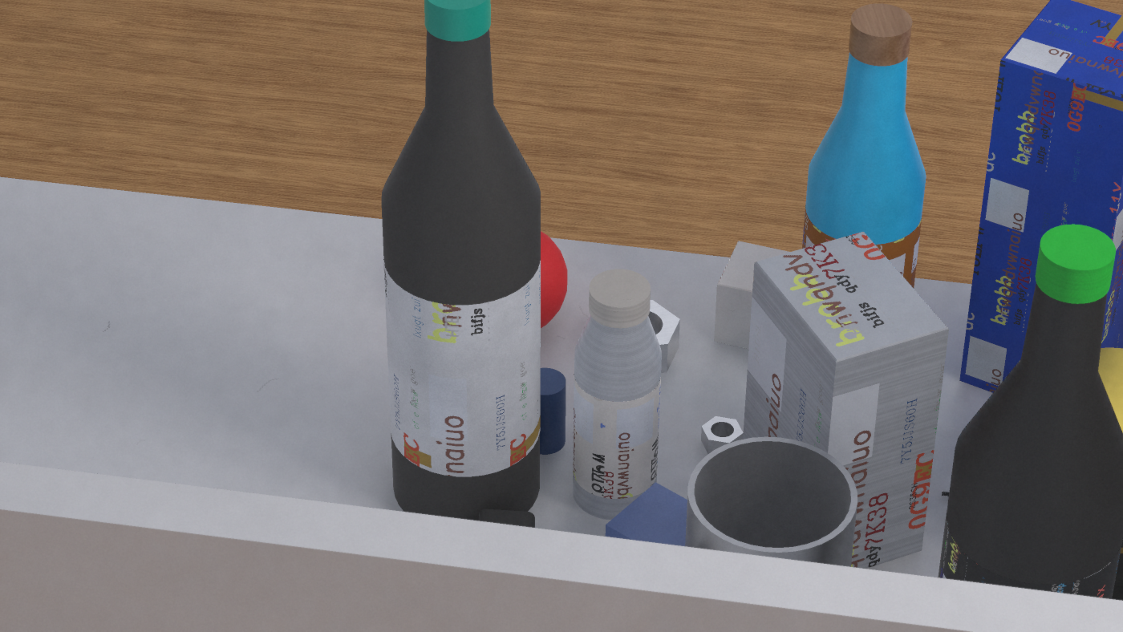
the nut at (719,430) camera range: 5 feet
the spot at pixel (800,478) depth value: 4 feet
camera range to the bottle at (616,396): 5 feet
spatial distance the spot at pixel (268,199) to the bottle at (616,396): 5 feet
